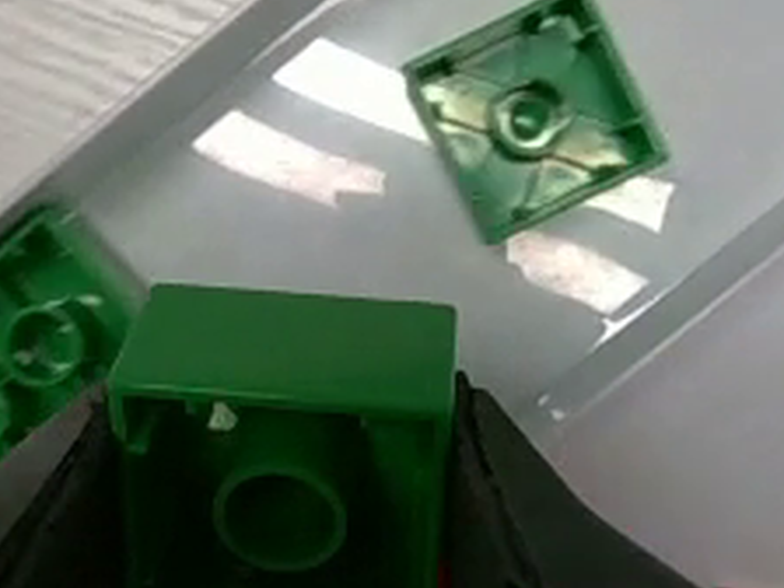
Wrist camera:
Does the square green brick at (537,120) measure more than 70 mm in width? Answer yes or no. No
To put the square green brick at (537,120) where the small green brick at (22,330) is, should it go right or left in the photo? left
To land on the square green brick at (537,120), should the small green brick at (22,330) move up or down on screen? up
